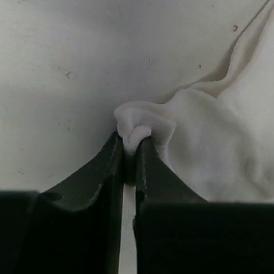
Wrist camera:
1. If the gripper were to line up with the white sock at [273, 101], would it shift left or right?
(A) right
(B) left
(A) right
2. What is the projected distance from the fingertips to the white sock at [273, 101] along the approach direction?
25 mm.
